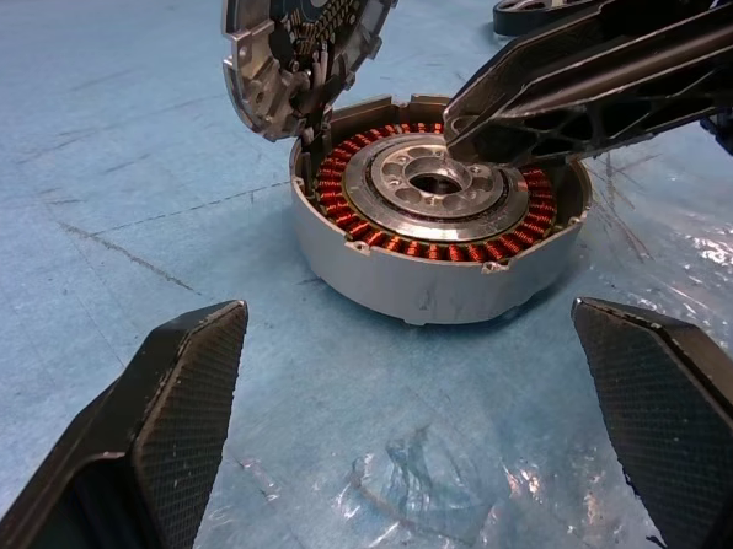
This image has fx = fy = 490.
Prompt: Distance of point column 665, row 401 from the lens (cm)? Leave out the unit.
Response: 7.3

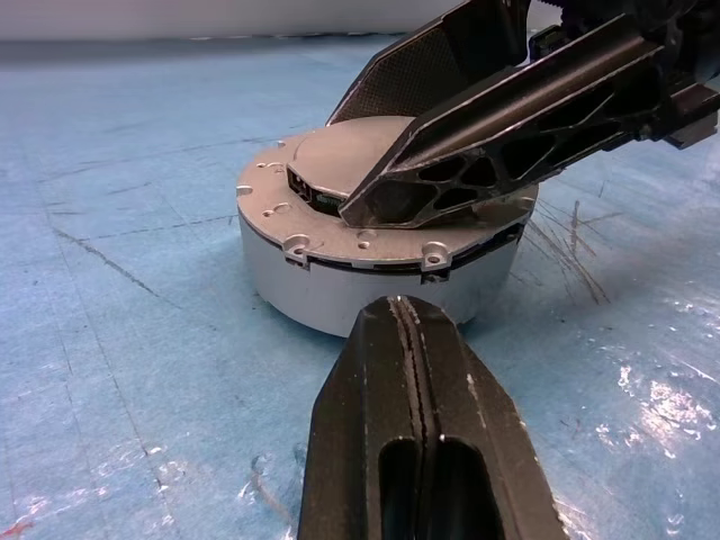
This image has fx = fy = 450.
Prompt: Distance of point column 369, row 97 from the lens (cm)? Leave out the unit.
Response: 15.2

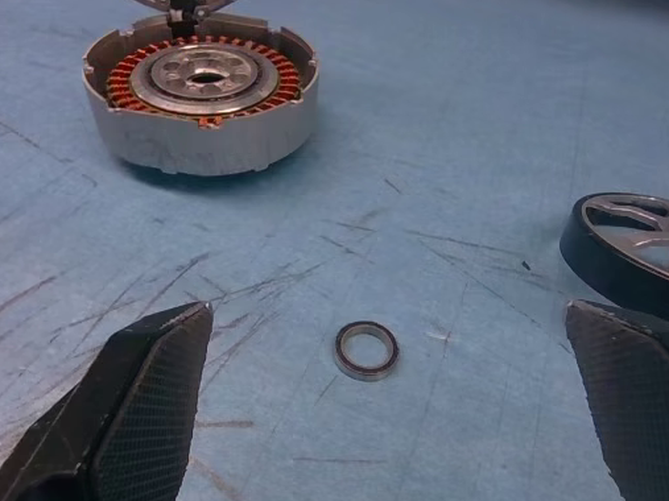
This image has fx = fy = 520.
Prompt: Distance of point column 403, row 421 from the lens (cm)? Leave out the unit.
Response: 15.8

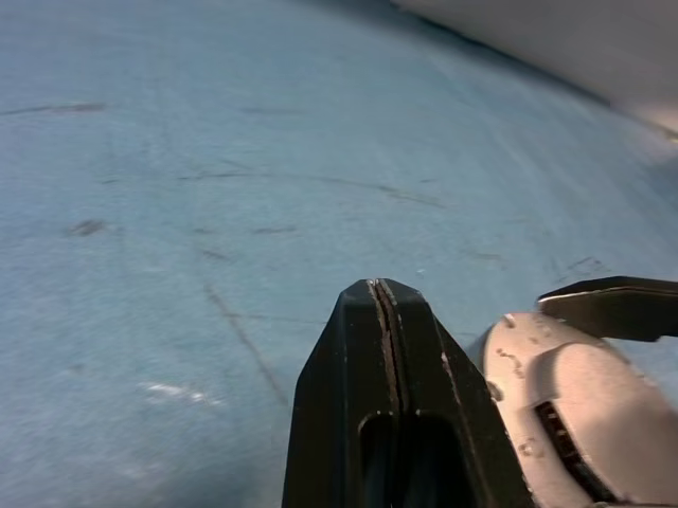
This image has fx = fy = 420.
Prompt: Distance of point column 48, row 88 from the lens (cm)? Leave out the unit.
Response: 16.9

